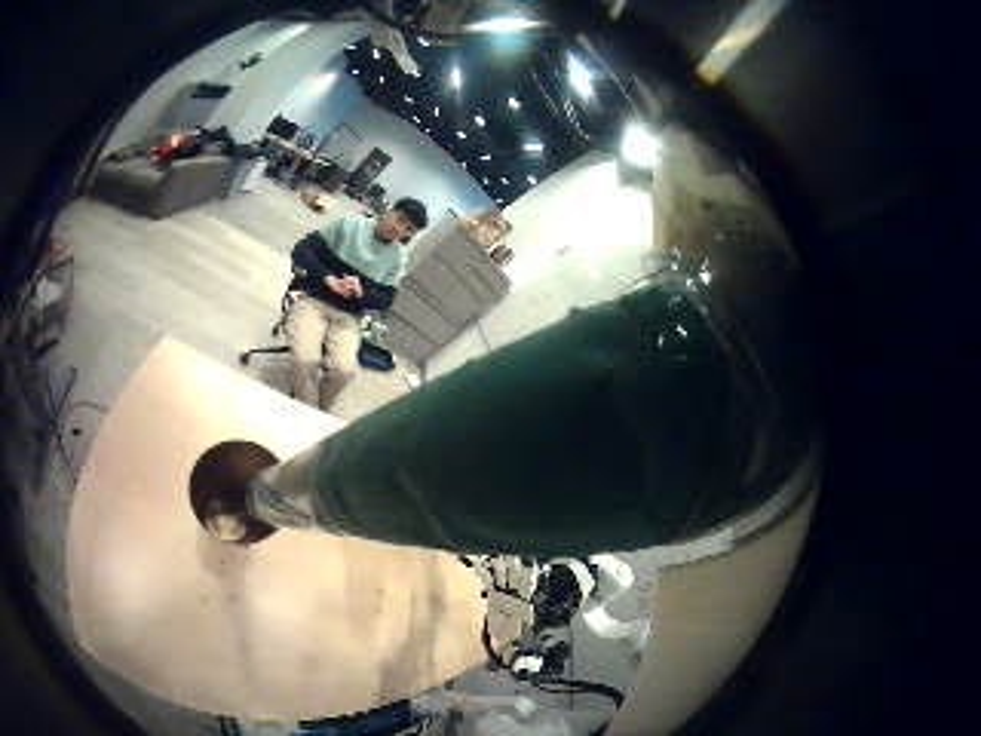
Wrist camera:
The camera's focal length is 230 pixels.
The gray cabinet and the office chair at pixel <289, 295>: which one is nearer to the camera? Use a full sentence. Looking at the gray cabinet and the office chair at pixel <289, 295>, the camera sits closer to the office chair.
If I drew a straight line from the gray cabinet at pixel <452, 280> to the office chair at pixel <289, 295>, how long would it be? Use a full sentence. The vector from the gray cabinet at pixel <452, 280> to the office chair at pixel <289, 295> has a length of 143.3 cm.
